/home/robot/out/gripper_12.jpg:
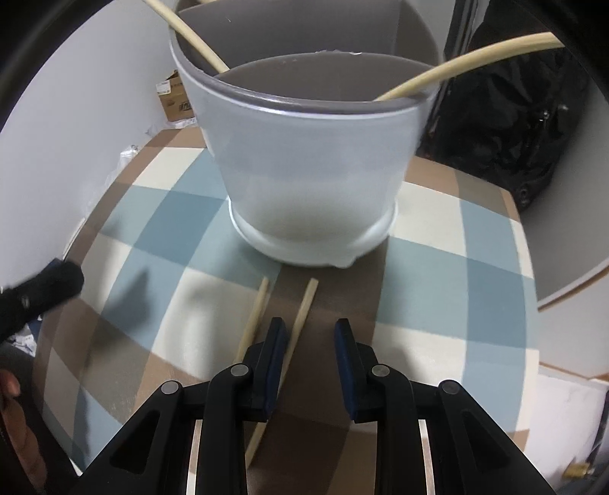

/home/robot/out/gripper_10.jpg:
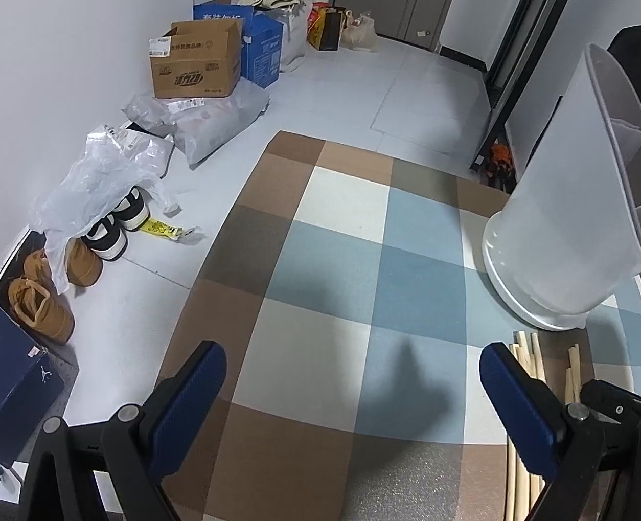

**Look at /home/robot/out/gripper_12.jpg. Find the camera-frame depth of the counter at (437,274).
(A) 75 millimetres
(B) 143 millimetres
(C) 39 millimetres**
(B)

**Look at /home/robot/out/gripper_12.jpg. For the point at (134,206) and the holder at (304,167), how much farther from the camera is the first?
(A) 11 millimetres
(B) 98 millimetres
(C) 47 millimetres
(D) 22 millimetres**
(B)

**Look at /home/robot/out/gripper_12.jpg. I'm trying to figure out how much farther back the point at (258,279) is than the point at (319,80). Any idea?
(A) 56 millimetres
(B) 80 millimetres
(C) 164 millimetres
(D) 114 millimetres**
(B)

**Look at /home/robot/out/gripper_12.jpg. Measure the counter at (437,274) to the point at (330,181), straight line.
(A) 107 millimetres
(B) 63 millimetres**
(A)

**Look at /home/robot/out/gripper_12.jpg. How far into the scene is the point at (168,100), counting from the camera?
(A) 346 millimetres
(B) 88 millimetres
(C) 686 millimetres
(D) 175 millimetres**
(C)

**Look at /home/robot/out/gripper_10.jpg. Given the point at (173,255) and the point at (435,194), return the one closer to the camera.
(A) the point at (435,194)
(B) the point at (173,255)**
(A)

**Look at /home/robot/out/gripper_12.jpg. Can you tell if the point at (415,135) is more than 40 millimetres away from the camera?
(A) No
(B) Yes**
(B)

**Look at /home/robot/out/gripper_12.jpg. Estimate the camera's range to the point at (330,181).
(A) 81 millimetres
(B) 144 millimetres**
(A)

